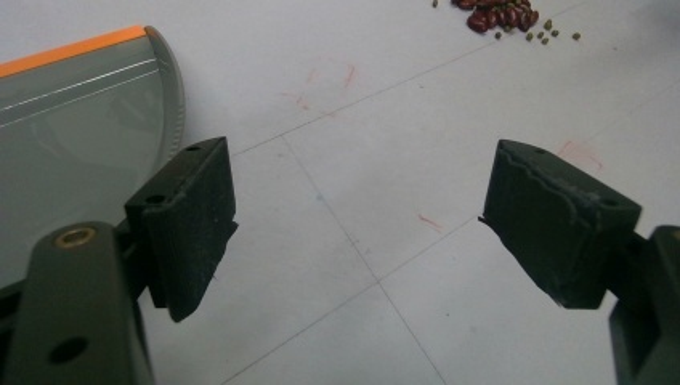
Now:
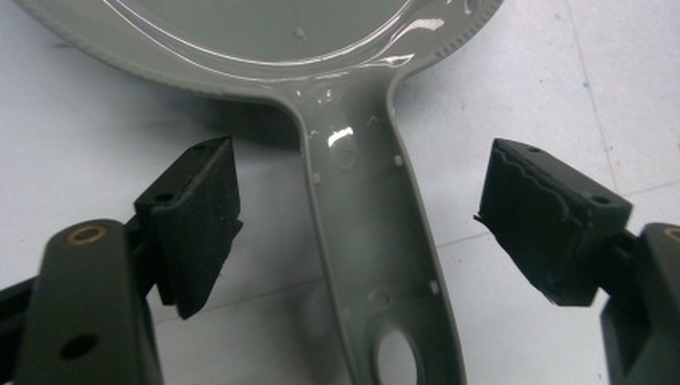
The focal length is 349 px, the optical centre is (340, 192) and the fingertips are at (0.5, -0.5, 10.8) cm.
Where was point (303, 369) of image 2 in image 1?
out of view
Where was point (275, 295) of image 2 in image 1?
out of view
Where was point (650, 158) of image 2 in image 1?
[396, 236]
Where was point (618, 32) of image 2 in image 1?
[337, 149]
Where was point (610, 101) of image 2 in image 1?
[345, 203]
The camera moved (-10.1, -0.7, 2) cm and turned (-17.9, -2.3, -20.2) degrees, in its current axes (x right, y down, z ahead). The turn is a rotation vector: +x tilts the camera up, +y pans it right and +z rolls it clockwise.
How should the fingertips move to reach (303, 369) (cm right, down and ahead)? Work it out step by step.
In image 1: out of view, so can't triangulate
Estimated depth ≈ 11.8 cm
Right of the camera = (x - centre x) × depth / focal length = (303 - 340) × 11.8 / 349 = -1.3 cm
Down from the camera = (y - centre y) × depth / focal length = (369 - 192) × 11.8 / 349 = 6.0 cm
From the fingertips = (right, down, depth) - fingertips = (-1.3, 6.0, 11.8) - (0.5, -0.5, 10.8) = (-1.8, 6.5, 1.0) cm
If I closed now, would that point be between the fingertips? no
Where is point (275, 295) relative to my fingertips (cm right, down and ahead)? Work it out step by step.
In image 1: out of view, so can't triangulate
Estimated depth ≈ 11.8 cm
Right of the camera = (x - centre x) × depth / focal length = (275 - 340) × 11.8 / 349 = -2.2 cm
Down from the camera = (y - centre y) × depth / focal length = (295 - 192) × 11.8 / 349 = 3.5 cm
From the fingertips = (right, down, depth) - fingertips = (-2.2, 3.5, 11.8) - (0.5, -0.5, 10.8) = (-2.7, 4.0, 1.0) cm
If I closed now, would that point be between the fingertips? no
